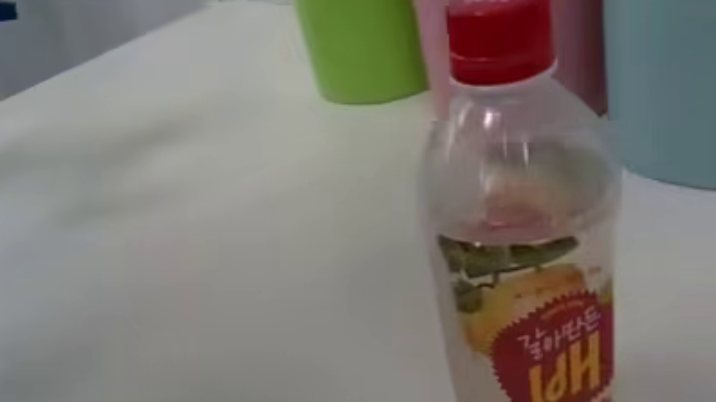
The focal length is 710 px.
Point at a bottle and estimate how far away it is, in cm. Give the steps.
Location: (522, 197)
Opposite edges: (430, 247), (612, 247)
Size in pixels = 612 - 430 = 182 px
Physical size ≈ 5.9 cm
Distance = focal length * physical size / size in pixels = 710 * 5.9 / 182 = 23.0 cm
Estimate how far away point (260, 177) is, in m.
0.61
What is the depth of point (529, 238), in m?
0.22
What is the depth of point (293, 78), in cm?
79.3
